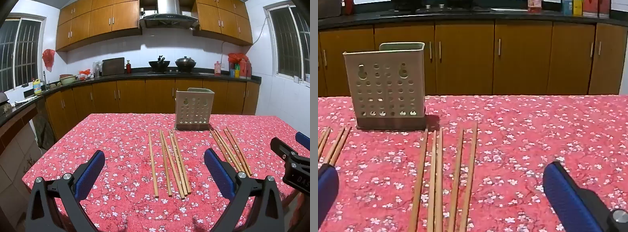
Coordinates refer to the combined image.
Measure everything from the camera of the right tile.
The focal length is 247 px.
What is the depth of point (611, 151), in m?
0.339
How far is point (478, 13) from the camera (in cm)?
148.0
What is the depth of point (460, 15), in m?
1.470
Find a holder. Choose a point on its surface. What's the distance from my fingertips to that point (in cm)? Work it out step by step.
Where the fingertips would meet: pixel (444, 165), depth: about 12.9 cm
Holder: pixel (386, 85), depth: about 40.6 cm
Forward = object depth - fingertip depth = 40.6 - 12.9 = 27.7 cm
Right of the fingertips: about -9.4 cm
Down from the fingertips: about -5.7 cm
Distance = sqrt(forward^2 + right^2 + down^2) = sqrt(27.7^2 + (-9.4)^2 + (-5.7)^2) = 29.8 cm
